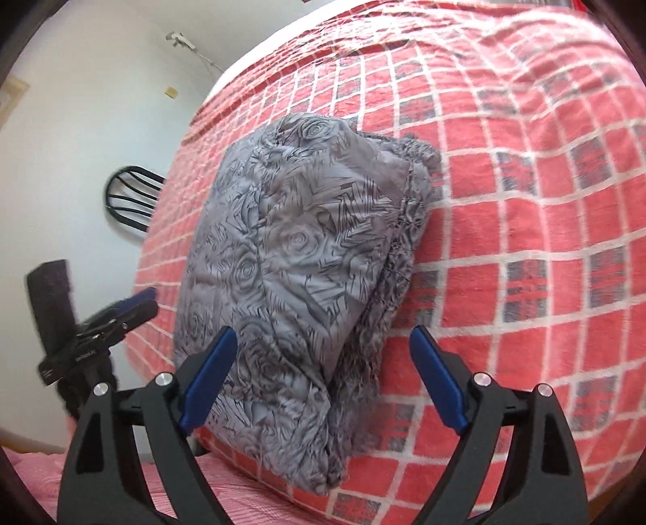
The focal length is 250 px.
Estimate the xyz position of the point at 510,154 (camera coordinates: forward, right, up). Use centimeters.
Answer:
(15.5, 16.4, 9.7)

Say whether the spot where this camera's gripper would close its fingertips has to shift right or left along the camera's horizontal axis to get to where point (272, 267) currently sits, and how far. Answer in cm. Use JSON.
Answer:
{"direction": "left", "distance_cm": 3.1}

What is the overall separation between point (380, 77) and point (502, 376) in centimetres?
36.5

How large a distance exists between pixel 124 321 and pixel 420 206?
0.852ft

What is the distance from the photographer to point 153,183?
113.8 cm

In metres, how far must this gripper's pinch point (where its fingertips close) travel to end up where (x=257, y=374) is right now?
0.048

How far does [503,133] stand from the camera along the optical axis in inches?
6.38

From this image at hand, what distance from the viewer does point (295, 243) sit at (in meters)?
0.141

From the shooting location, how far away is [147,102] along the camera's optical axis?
1043 mm

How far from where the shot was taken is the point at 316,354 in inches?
4.95

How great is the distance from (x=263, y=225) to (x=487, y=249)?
156mm

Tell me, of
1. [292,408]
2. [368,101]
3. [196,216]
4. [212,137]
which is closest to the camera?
[292,408]

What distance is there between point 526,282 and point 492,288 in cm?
2.8

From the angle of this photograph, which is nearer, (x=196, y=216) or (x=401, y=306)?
(x=401, y=306)

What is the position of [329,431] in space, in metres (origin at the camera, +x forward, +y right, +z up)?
(0.119, 0.003, -0.095)

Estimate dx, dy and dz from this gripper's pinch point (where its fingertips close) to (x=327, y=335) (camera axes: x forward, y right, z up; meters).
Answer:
(-0.004, 0.001, 0.000)

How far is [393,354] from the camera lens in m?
0.168

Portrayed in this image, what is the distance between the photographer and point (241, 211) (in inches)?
6.60

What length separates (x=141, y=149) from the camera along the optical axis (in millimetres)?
1073

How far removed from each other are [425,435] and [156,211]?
3.020ft

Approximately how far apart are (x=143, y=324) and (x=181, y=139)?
1349 mm

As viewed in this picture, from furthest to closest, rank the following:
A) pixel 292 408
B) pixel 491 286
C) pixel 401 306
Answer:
pixel 401 306
pixel 491 286
pixel 292 408

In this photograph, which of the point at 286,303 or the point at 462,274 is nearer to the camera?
the point at 286,303

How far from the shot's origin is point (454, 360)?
0.082 meters

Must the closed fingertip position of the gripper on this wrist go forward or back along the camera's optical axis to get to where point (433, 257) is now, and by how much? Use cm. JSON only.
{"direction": "forward", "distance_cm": 4.3}

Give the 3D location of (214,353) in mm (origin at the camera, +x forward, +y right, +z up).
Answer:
(91, -45, -36)

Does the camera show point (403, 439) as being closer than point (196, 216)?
Yes
